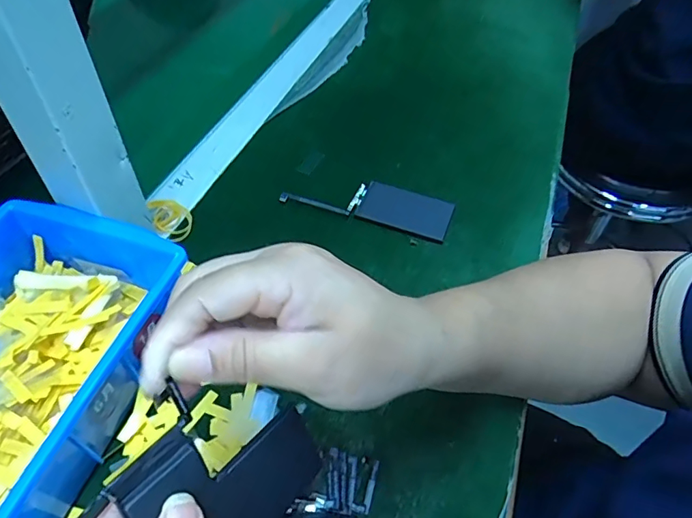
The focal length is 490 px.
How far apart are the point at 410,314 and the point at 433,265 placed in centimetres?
19.3

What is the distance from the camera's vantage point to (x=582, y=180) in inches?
35.84

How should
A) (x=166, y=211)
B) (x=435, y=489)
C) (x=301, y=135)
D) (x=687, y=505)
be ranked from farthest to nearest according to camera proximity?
(x=301, y=135) → (x=166, y=211) → (x=435, y=489) → (x=687, y=505)

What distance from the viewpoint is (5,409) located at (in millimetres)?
275

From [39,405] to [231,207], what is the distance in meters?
0.212

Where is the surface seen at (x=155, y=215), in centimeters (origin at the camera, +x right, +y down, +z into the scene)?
(-16.1, -3.7, 40.9)

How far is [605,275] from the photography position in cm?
30.9

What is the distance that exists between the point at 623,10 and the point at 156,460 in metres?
1.011

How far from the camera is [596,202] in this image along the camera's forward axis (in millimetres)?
936

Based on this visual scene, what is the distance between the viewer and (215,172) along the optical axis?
453 mm

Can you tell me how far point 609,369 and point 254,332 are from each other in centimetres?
21.8

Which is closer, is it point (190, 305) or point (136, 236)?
point (190, 305)

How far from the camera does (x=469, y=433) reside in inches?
11.99

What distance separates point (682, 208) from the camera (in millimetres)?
890

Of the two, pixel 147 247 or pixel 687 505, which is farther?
pixel 147 247

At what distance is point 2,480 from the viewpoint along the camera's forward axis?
254 millimetres

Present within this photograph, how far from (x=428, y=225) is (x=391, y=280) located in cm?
6.3

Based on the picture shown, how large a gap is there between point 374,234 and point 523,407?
17.8cm

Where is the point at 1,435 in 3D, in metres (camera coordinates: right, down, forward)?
(-0.190, 0.097, 0.267)

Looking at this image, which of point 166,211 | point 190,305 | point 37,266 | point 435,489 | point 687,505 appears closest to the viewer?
point 190,305

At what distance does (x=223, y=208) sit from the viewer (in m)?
0.427

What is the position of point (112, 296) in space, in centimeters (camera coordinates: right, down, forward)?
(-15.7, 2.5, 32.7)

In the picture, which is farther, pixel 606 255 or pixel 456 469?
pixel 606 255
